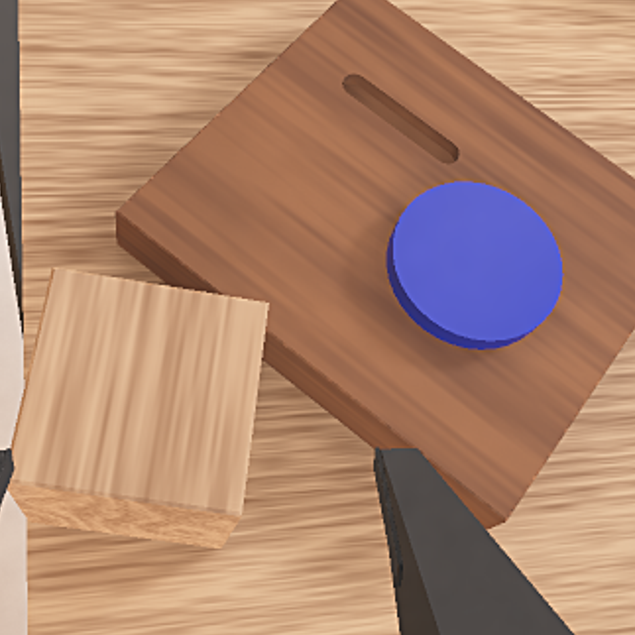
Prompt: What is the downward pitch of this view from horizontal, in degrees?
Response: About 64°

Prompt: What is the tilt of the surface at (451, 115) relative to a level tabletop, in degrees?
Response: About 0°

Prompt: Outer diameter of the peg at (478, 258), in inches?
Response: About 2 inches

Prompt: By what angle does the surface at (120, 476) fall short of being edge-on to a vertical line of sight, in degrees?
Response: About 90°

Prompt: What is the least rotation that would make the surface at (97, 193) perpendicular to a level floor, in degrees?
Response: About 90°

